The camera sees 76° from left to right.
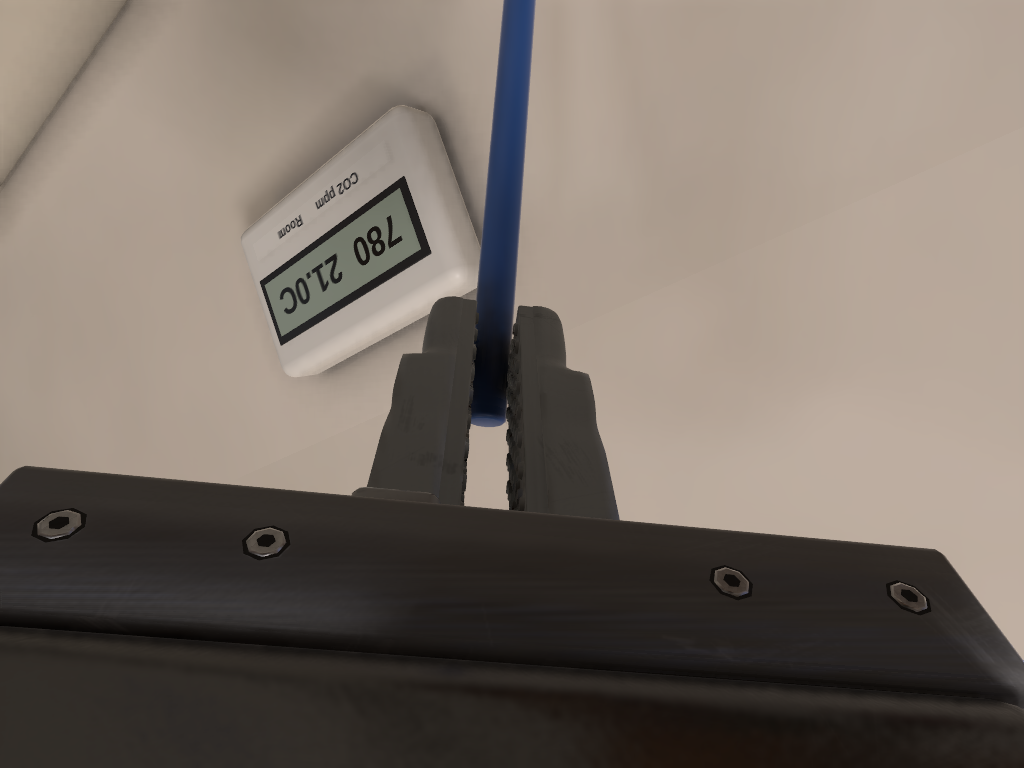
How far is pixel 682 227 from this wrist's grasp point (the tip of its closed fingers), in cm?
13.1

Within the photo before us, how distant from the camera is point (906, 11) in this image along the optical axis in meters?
0.212

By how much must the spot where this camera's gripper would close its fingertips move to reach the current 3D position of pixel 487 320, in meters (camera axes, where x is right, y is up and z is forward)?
(-0.001, 0.004, 0.000)

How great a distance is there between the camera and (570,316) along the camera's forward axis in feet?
0.962

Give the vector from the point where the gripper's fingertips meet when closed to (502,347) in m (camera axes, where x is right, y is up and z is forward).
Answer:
(0.002, -0.002, -0.001)

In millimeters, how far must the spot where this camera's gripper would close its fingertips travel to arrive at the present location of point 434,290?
144

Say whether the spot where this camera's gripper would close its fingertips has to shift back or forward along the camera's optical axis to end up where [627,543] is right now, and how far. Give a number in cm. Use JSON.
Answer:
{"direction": "back", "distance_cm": 8.7}

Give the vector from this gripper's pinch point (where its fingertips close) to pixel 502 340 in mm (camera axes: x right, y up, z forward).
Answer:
(2, -1, -1)

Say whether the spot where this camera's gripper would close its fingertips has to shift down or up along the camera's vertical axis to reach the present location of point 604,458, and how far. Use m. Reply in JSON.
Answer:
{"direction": "down", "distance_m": 0.024}

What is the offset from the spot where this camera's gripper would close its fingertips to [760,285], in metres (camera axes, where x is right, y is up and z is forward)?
(0.098, 0.025, 0.084)

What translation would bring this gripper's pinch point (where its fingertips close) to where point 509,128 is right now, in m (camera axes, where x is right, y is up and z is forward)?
(0.004, 0.059, 0.020)

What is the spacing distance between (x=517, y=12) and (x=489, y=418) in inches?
4.96

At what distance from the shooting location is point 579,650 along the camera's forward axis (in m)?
0.063

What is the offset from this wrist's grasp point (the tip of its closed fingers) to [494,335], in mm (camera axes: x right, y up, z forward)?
(0, 0, -1)

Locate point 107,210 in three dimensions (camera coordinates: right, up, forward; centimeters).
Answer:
(-30.5, 13.1, 49.8)

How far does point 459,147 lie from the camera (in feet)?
1.031

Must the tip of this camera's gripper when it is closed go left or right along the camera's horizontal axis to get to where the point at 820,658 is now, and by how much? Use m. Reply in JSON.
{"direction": "right", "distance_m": 0.035}

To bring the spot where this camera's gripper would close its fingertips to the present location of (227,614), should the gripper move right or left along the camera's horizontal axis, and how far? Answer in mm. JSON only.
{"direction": "left", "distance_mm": 22}
